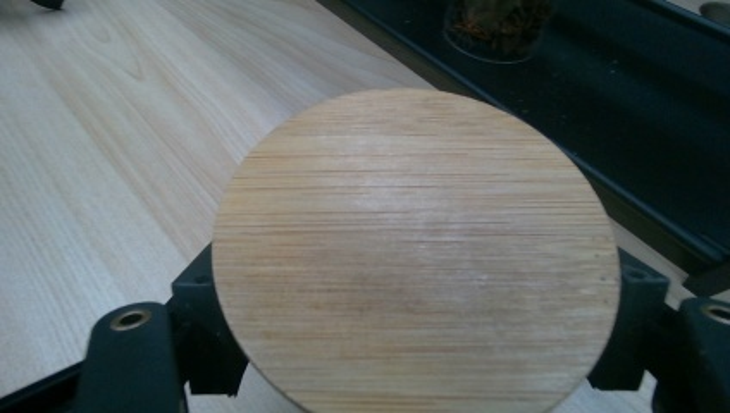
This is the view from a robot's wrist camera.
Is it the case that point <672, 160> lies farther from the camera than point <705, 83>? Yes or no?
No.
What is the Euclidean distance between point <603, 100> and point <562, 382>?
Best guess: 223mm.
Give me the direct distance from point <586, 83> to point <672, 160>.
I get 66mm.
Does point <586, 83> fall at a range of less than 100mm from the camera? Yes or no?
No.
